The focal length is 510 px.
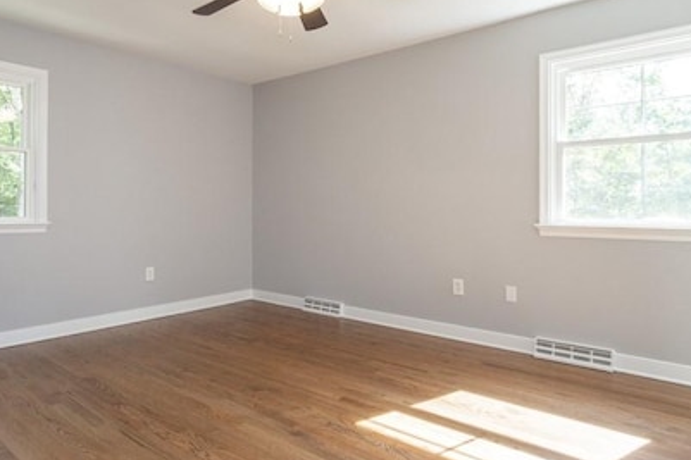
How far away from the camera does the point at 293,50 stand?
4542mm

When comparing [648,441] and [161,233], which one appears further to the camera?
[161,233]

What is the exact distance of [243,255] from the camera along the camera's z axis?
583 cm

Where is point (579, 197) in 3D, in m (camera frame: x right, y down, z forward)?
(1.68, -0.25, 3.82)

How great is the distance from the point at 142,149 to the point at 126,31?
1.15m

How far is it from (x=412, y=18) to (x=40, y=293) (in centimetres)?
371

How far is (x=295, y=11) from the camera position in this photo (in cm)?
264

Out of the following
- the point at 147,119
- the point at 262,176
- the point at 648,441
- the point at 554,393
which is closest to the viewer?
the point at 648,441

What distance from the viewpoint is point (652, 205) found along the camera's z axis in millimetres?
3525

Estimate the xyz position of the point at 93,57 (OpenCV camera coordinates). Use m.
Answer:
(-2.25, -1.54, 4.24)

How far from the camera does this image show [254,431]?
8.46 ft

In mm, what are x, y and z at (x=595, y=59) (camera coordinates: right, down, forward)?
(1735, -1207, 3632)

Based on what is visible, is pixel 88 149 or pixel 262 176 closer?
pixel 88 149

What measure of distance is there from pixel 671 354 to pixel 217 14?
382 centimetres

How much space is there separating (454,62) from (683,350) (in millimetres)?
2592

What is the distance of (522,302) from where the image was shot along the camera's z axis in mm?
4025

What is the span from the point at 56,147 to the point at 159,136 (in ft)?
3.36

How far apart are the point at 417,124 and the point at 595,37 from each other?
4.88 feet

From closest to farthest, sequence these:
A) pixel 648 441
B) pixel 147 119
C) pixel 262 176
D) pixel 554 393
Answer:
pixel 648 441 → pixel 554 393 → pixel 147 119 → pixel 262 176

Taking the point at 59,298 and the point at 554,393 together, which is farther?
the point at 59,298

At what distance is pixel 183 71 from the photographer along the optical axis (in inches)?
197

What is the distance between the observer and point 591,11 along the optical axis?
3603mm

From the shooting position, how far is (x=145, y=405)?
282cm
